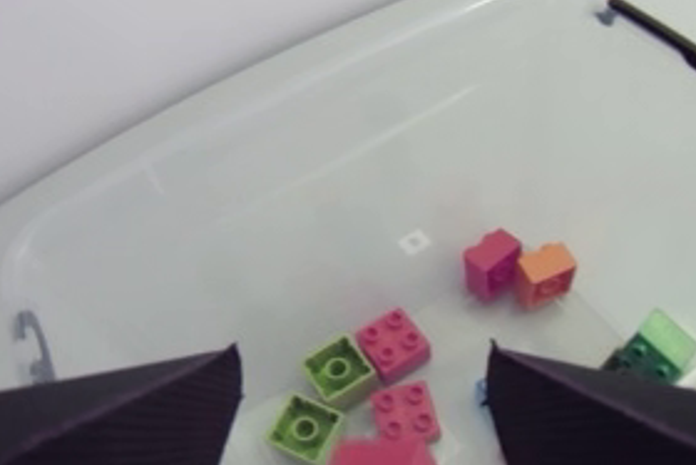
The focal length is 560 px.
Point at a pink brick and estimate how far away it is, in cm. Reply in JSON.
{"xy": [393, 344], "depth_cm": 30.8}
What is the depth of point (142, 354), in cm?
24.0
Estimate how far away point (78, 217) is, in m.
0.191
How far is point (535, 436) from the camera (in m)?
0.083
